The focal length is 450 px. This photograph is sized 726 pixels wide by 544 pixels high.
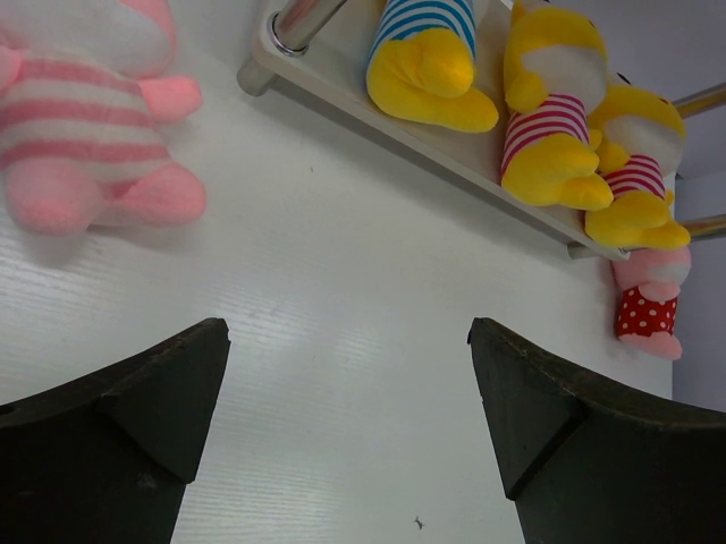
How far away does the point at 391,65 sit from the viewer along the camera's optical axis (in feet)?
0.939

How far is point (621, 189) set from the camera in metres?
0.443

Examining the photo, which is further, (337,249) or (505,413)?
(337,249)

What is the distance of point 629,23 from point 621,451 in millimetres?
727

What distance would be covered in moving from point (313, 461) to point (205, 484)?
8.2 centimetres

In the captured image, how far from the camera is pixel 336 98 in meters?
0.318

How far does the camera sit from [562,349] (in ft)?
1.816

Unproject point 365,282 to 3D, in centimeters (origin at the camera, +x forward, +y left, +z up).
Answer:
(38.8, 0.0, -0.4)

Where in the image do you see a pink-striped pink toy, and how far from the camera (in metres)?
(85, 113), 0.217 metres

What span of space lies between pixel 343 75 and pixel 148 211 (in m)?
0.167

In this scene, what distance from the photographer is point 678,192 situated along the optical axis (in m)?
0.875

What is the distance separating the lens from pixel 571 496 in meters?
0.080

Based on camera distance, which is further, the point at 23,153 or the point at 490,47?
the point at 490,47

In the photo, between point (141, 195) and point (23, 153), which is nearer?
point (23, 153)

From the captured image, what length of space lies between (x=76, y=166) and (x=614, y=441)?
0.798 feet

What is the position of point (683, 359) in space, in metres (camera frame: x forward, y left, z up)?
(0.761, -0.550, -0.141)

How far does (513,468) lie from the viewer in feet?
0.363

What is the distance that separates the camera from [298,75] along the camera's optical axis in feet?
0.988
